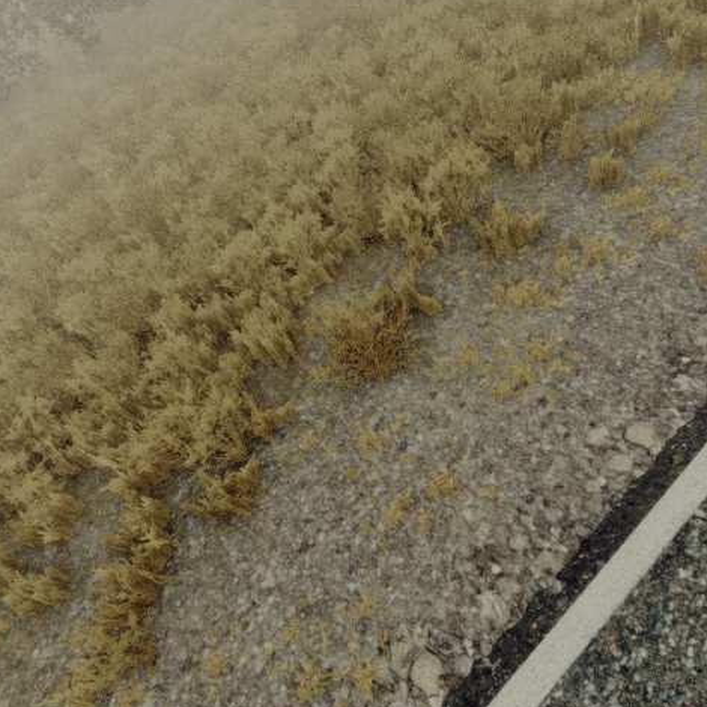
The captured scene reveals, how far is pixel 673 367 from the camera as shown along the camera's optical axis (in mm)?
3201

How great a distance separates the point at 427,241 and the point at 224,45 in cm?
965

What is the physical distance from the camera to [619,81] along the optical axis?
573 centimetres

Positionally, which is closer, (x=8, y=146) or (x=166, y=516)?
(x=166, y=516)

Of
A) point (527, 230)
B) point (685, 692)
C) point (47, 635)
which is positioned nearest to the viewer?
point (685, 692)

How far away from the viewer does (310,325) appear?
4712 mm

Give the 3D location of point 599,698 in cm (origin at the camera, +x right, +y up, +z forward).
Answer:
(118, -165, 216)

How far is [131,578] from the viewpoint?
11.2 ft

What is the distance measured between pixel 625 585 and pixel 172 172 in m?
7.51

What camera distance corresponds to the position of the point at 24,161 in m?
10.1

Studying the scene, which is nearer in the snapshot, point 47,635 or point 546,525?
point 546,525

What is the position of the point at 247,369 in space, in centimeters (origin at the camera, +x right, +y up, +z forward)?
(-96, -15, 454)

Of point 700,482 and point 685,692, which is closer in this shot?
point 685,692

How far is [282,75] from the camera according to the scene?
8529mm

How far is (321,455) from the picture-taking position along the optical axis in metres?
3.73

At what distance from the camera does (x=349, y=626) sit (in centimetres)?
295

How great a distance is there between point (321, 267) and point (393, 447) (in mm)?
2488

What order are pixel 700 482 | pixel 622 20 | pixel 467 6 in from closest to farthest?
pixel 700 482, pixel 622 20, pixel 467 6

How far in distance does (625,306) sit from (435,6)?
6.98 m

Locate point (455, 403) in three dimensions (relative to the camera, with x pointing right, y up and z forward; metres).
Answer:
(0.80, -0.40, 3.68)

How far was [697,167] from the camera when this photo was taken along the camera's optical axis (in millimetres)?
4339

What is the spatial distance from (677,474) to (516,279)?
2156mm

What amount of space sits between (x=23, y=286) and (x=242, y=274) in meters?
3.51
